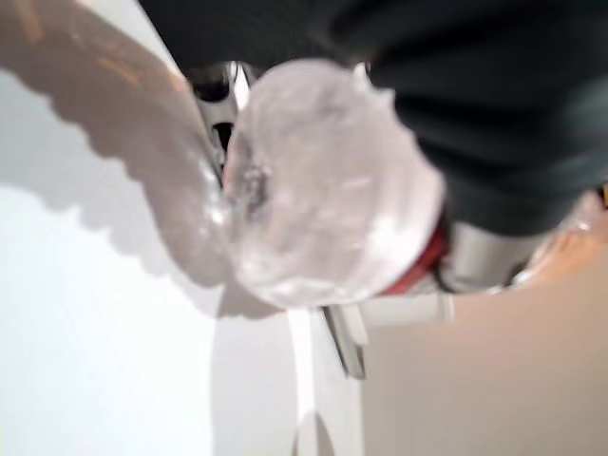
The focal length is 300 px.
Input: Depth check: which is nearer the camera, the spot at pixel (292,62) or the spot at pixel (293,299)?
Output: the spot at pixel (292,62)
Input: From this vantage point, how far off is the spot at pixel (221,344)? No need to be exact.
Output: around 137 mm
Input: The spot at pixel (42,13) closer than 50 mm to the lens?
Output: nope
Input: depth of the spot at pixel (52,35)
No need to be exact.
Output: around 92 mm
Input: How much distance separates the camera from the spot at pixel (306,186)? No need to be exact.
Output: around 89 mm
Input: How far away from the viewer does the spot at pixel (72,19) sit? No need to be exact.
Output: around 101 mm
